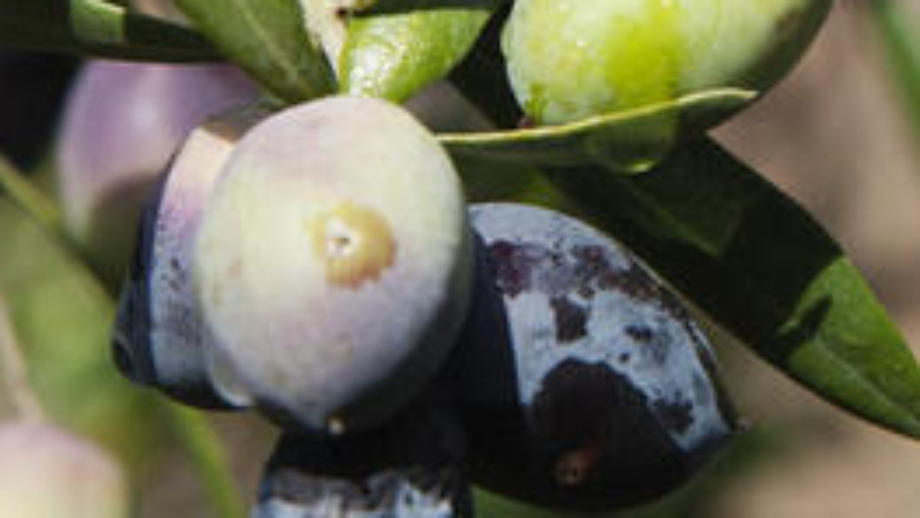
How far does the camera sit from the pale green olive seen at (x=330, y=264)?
roughly 195 mm
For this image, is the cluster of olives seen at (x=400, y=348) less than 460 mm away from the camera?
yes
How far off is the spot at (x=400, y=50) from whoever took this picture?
roughly 212 mm
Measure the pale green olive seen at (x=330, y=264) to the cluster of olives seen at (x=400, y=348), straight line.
roughly 7 mm
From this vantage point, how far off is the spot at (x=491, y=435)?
roughly 214 mm
